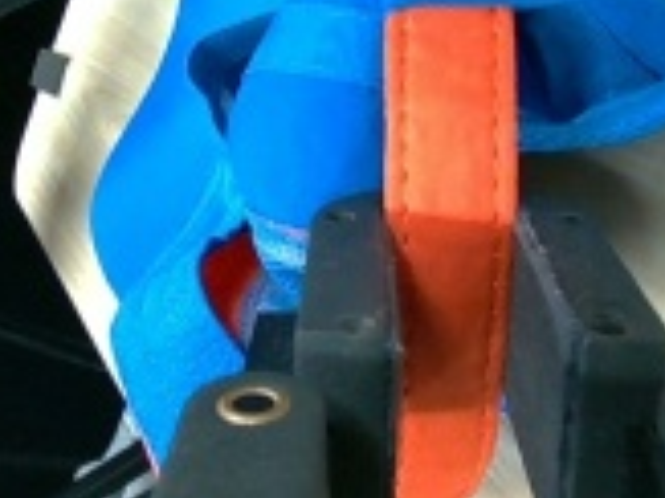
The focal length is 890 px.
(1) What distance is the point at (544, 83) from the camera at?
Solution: 12 centimeters.
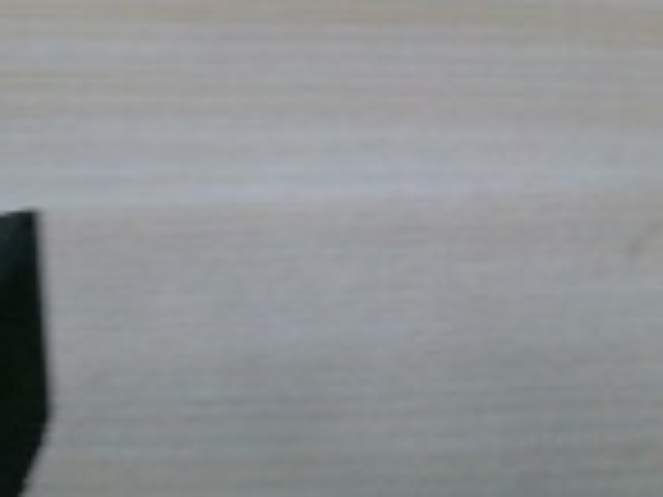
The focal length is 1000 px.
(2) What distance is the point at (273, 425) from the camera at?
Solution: 14 centimeters.
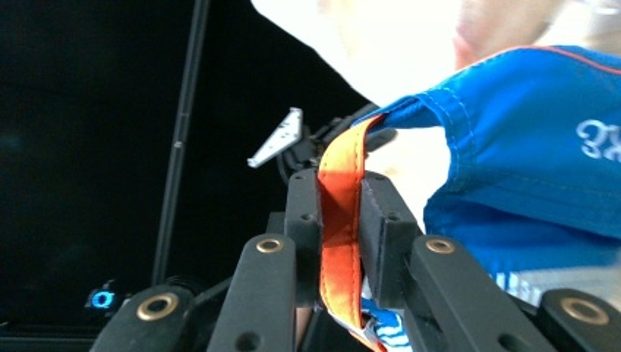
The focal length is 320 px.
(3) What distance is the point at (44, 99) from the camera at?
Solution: 103 centimeters.
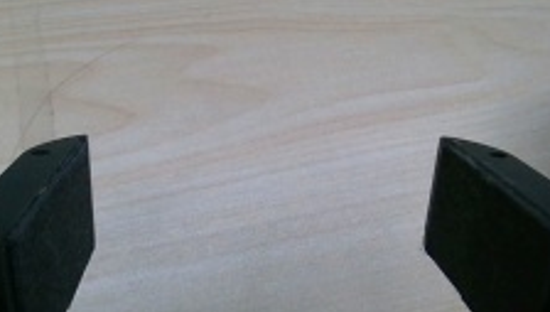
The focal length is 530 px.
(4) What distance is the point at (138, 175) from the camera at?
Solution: 15 centimeters.
